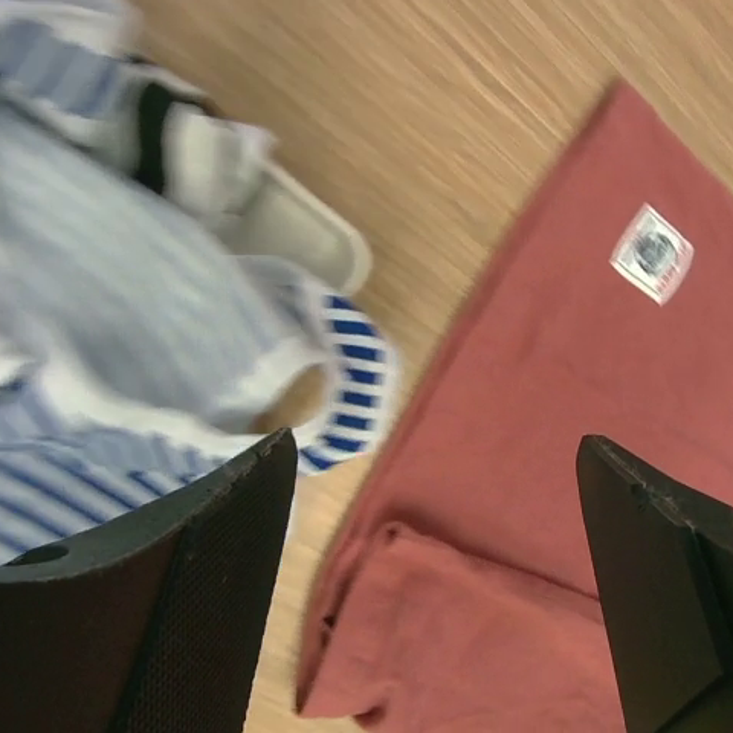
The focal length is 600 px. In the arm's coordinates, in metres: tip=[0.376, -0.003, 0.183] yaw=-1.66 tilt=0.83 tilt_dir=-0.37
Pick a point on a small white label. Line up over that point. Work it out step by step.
Small white label: pixel (652, 255)
Where the gripper would land: (375, 396)
Gap right in the picture ≈ 0.171 m
Gap up in the picture ≈ 0.066 m
Picture right, in the arm's axes = (cos(yaw), sin(yaw)) = (cos(-1.66), sin(-1.66)) = (-0.089, -0.996)
Picture up, in the arm's axes = (-sin(yaw), cos(yaw)) = (0.996, -0.089)
Move = gap right · picture right + gap up · picture up = 0.171 · (-0.089, -0.996) + 0.066 · (0.996, -0.089) = (0.051, -0.176) m
Goal = tip + move = (0.376, -0.003) + (0.051, -0.176) = (0.427, -0.179) m
Length of the move = √(0.051² + (-0.176)²) = 0.183 m
Lined up before moving (within 0.02 m)? 0.183 ≥ 0.02, so no
